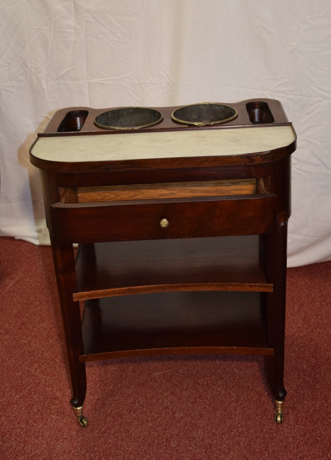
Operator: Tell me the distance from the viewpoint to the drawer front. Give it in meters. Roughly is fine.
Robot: 1.6 meters
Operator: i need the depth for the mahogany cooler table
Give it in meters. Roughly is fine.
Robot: 1.6 meters
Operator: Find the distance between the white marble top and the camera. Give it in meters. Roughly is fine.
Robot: 1.7 meters
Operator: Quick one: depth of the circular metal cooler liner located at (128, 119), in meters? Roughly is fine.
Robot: 1.9 meters
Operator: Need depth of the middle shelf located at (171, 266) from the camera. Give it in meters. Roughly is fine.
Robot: 1.8 meters
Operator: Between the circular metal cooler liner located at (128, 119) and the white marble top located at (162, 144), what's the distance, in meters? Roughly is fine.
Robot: 0.3 meters
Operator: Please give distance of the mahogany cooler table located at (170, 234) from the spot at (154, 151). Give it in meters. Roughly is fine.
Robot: 0.2 meters
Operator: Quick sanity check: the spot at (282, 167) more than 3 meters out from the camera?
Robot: No
